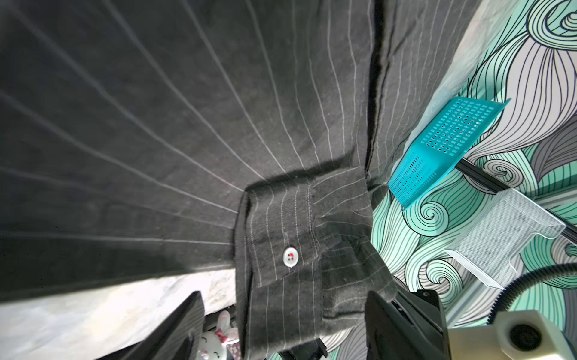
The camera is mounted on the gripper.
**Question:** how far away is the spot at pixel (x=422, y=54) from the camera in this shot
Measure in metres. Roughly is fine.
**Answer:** about 0.12 m

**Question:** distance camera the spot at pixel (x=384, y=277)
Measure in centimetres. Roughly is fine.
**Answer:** about 17 cm

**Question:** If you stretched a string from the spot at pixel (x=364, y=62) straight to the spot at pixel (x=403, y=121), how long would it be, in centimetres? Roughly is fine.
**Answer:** about 10 cm

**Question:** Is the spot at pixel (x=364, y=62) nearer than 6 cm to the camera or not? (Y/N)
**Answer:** N

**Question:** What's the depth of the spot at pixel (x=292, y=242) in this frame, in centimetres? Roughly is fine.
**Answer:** about 14 cm

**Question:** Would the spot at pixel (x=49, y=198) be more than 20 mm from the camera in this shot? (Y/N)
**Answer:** Y

